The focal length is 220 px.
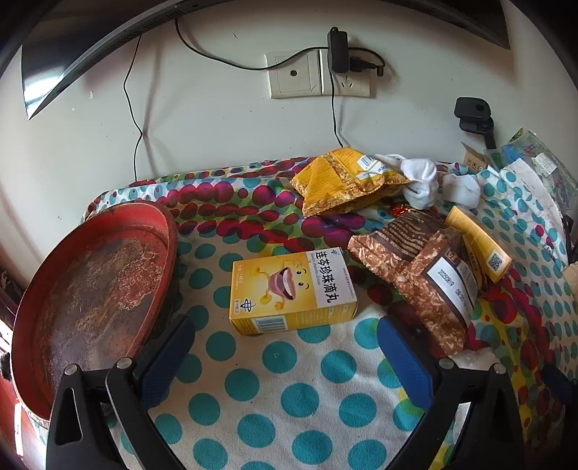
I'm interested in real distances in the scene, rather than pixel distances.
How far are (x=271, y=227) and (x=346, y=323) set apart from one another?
0.135m

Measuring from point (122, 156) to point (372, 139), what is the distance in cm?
51.6

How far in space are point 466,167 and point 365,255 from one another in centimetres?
37.0

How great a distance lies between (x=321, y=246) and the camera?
0.220 meters

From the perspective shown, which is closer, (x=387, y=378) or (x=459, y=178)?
(x=387, y=378)

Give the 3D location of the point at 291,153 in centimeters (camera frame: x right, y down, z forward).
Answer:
(1.1, -17.6, 38.2)

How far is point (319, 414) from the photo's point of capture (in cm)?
11.2

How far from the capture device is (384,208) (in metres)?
0.252

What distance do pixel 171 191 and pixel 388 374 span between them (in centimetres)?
36.2

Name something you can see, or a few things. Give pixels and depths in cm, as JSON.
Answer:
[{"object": "polka-dot cloth", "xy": [289, 398], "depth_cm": 12.2}]

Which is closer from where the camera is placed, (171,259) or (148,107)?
(171,259)

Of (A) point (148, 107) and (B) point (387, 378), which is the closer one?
(B) point (387, 378)

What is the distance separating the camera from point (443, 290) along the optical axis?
0.110 m

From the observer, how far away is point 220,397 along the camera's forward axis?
0.124 m

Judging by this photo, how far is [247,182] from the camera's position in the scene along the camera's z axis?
11.45 inches

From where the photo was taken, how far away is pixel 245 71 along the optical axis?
27.3cm

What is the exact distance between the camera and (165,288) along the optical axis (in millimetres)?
148

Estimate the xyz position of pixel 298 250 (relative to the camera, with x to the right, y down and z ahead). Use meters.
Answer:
(0.013, 0.001, 0.215)
